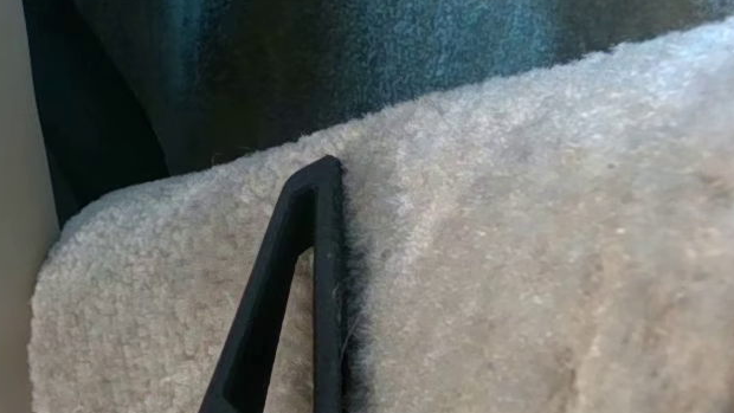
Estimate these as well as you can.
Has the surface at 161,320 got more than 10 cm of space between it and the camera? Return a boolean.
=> True
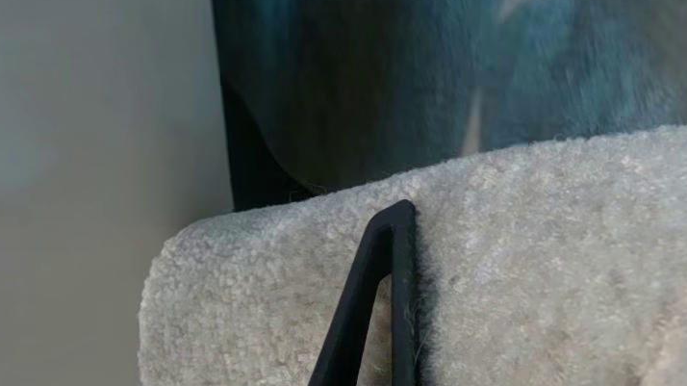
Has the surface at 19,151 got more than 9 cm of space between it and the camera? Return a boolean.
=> True
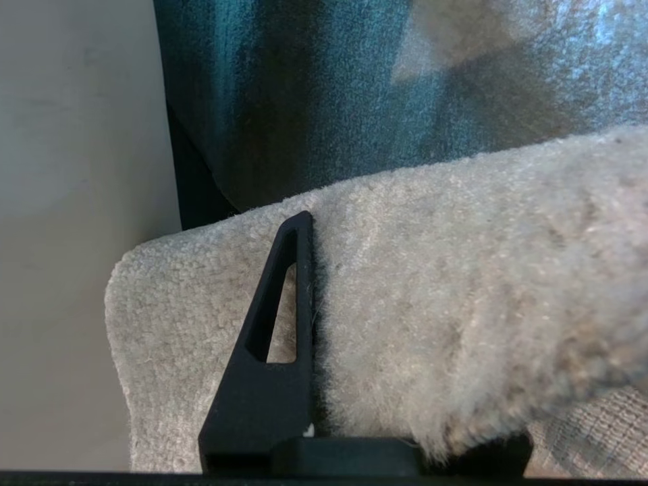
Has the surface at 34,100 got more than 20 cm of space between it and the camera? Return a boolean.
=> False
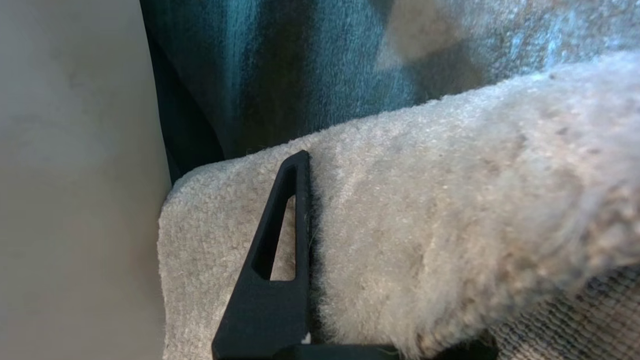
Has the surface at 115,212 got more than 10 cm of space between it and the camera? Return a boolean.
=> True
